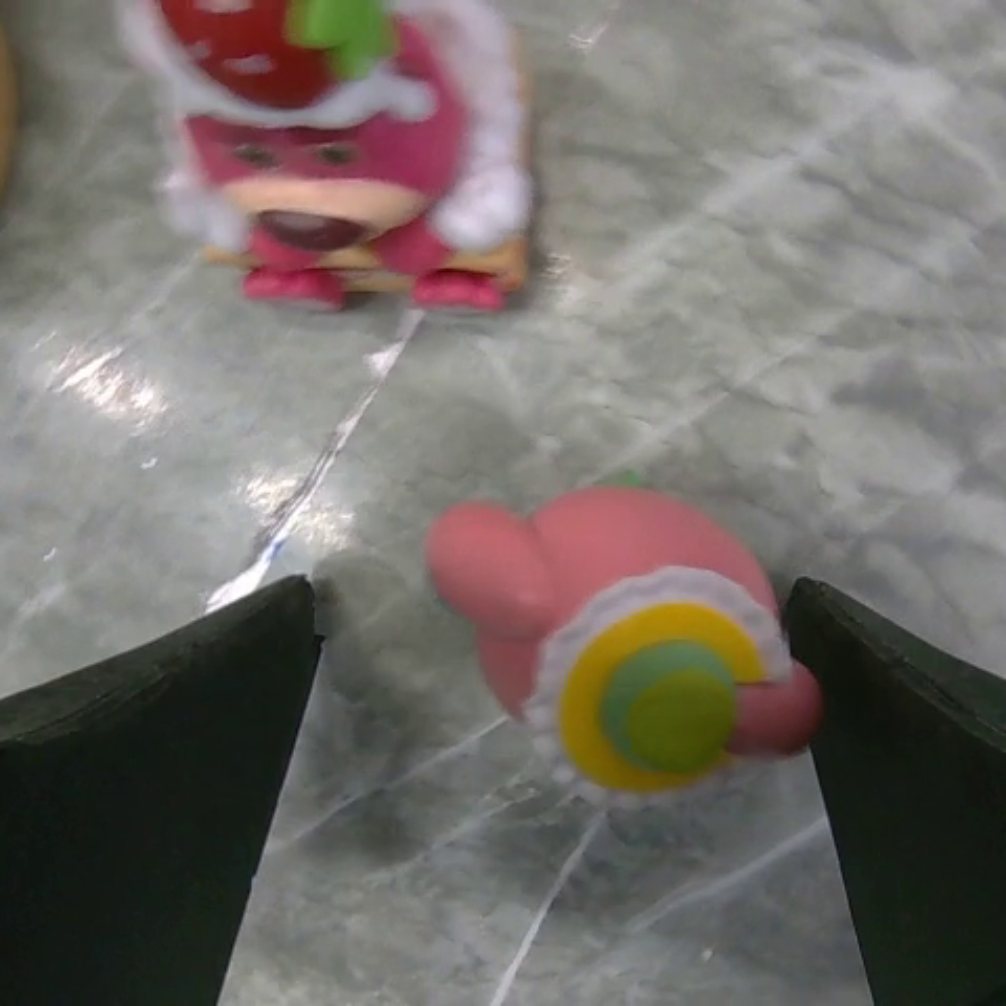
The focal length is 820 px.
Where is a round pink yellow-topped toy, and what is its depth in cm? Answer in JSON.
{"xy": [621, 617], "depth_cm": 9.6}
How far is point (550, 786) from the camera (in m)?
0.156
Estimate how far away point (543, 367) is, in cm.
14.9
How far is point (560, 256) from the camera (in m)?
0.147
